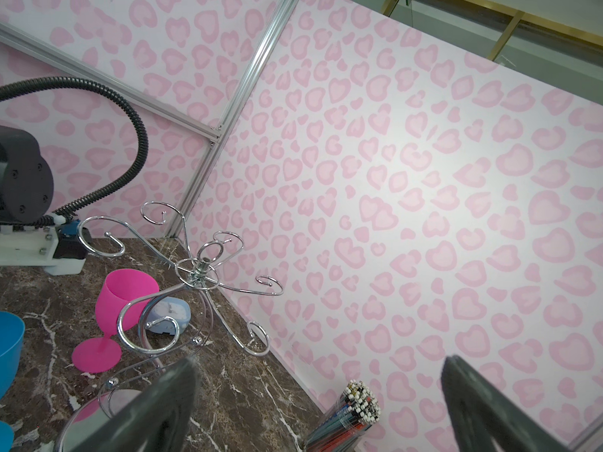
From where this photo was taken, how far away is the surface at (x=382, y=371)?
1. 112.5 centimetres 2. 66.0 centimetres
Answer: 2.
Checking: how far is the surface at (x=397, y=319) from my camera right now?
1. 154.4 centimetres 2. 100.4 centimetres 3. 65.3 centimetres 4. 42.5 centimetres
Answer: 3.
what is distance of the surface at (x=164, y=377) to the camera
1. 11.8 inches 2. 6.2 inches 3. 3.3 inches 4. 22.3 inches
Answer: 3.
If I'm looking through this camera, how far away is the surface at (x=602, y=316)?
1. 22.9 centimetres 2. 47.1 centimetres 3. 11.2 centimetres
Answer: 2.
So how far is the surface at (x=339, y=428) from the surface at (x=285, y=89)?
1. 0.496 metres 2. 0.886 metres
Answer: 2.
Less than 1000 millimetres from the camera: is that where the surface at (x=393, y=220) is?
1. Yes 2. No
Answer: 1.
